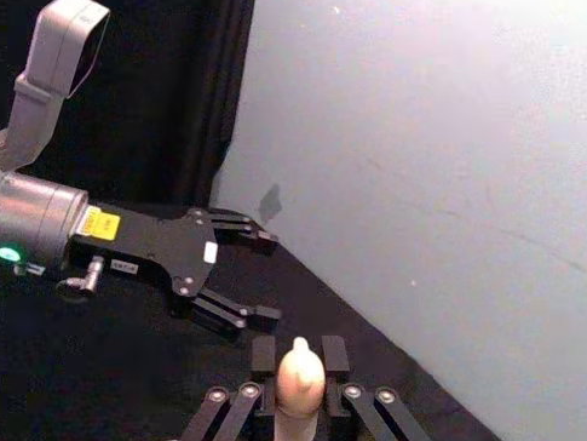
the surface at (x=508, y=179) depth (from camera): 45.9 centimetres
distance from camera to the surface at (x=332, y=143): 68.7 centimetres
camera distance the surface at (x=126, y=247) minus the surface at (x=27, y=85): 7.9 centimetres
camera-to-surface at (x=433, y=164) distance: 53.3 centimetres
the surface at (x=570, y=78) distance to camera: 41.4 centimetres
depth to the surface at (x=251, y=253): 71.2 centimetres
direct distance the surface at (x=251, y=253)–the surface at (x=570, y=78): 45.9 centimetres
